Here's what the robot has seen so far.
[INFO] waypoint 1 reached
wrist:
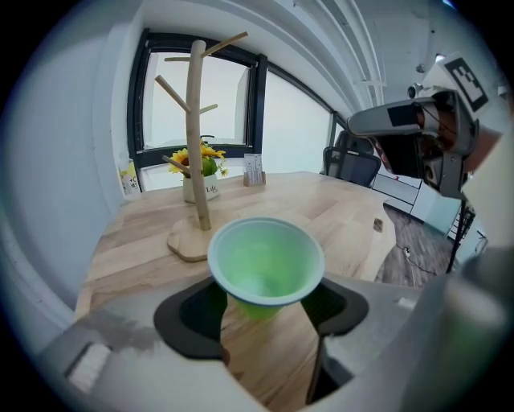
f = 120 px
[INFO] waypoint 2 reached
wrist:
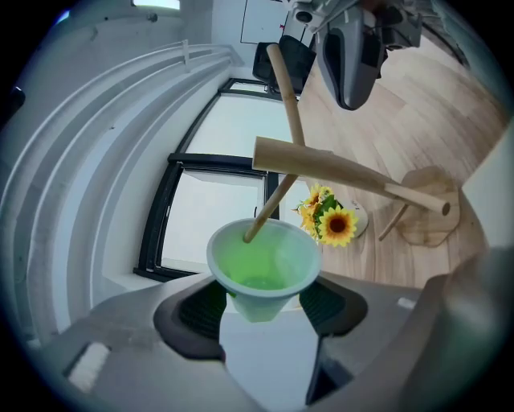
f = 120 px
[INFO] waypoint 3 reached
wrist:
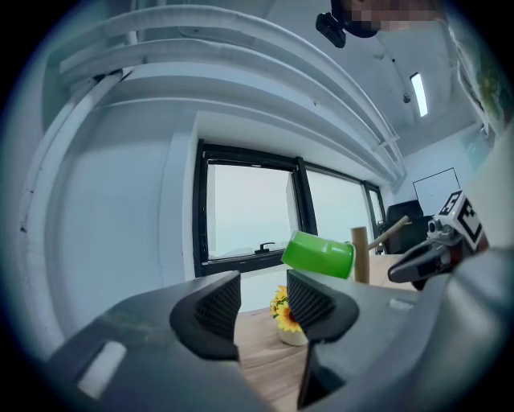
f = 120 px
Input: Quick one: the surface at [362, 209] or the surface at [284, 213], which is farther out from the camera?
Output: the surface at [362, 209]
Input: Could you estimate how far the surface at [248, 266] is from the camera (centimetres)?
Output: 75.7 cm
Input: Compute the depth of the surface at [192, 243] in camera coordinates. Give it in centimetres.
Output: 61.6 cm
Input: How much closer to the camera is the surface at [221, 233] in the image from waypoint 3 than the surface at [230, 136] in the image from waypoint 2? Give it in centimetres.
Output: 31.4 cm
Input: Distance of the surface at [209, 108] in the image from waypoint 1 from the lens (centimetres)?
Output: 16.4 cm
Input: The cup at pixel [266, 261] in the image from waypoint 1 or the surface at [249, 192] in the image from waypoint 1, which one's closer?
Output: the cup at pixel [266, 261] in the image from waypoint 1
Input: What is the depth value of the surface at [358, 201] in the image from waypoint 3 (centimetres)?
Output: 156.4 cm
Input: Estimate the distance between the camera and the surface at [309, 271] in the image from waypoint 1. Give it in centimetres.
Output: 8.9 cm
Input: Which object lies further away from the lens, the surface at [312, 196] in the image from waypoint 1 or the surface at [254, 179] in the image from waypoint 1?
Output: the surface at [254, 179] in the image from waypoint 1
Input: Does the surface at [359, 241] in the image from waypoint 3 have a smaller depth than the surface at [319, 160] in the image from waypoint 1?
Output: yep
